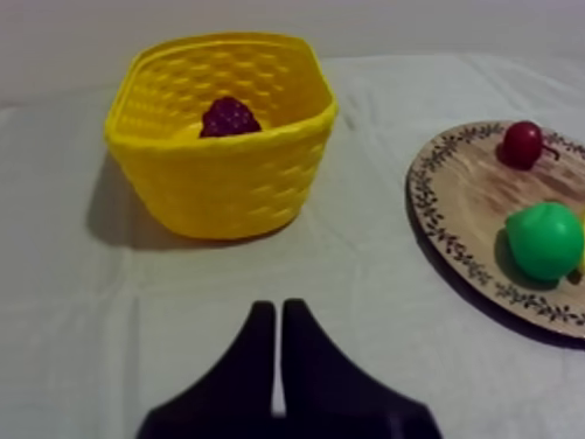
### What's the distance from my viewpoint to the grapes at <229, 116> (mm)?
~457 mm.

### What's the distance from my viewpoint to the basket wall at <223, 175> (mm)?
~333 mm.

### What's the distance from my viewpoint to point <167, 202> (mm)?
~360 mm.

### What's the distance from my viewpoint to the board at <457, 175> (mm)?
~467 mm.

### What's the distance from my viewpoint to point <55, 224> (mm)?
~416 mm.

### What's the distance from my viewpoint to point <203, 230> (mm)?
~385 mm.

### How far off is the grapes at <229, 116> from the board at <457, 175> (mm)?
~251 mm.

